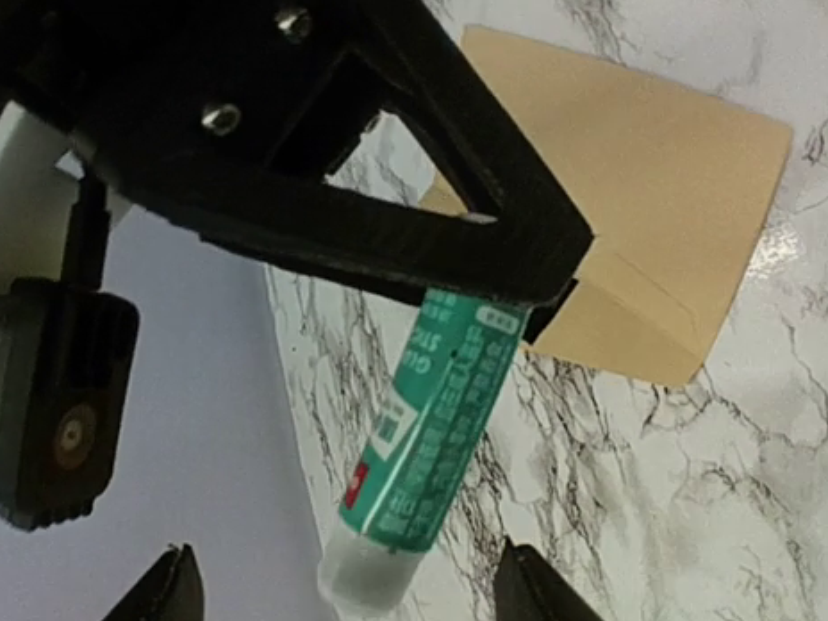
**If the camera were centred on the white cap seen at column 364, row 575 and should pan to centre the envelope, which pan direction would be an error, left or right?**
Left

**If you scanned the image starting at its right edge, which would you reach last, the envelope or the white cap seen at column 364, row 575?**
The white cap

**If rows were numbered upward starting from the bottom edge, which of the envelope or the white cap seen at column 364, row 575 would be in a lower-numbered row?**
The white cap

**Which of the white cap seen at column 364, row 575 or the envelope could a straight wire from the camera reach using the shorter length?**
The white cap

